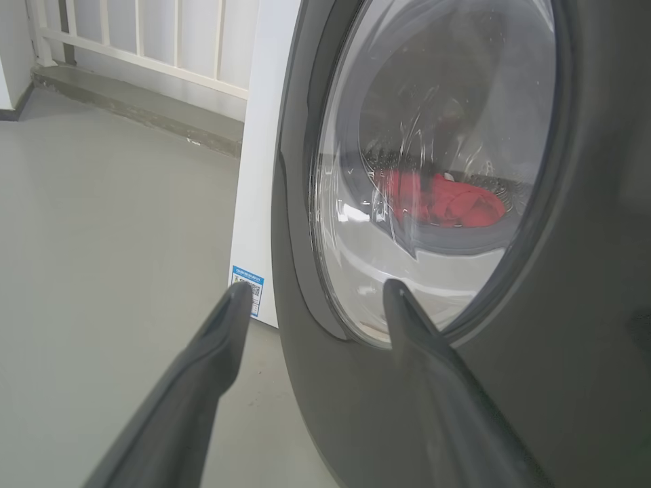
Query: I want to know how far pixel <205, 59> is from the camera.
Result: 1.073 m
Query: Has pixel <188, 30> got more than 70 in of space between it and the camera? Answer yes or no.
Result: no
